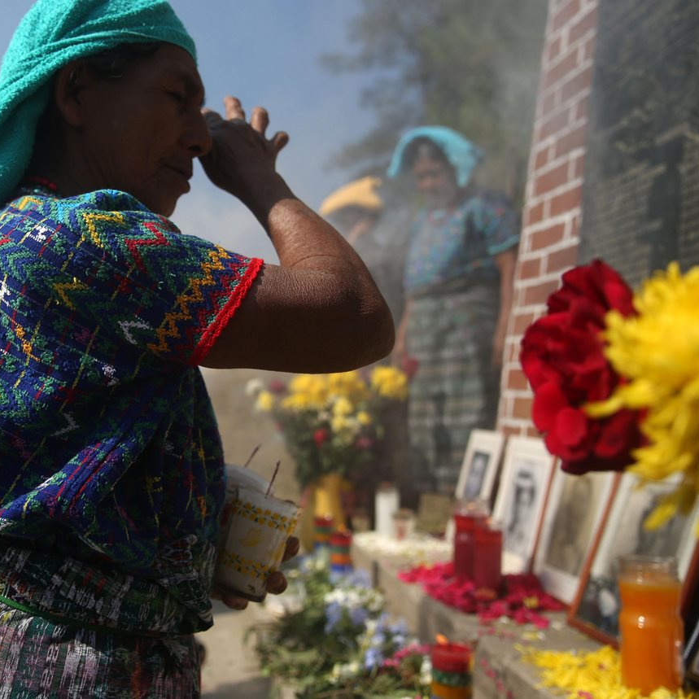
### Give the true size of the framed photograph at pixel (632, 542) along its longest axis.
Roughly 0.31 m

### Give the true size of the black and white portrait photo at pixel (522, 500) along its longest axis.
Roughly 0.29 m

### Which sits closer to the camera, the woman with green headscarf at pixel (450, 302) or the red candle at pixel (465, 543), in this frame?
The red candle

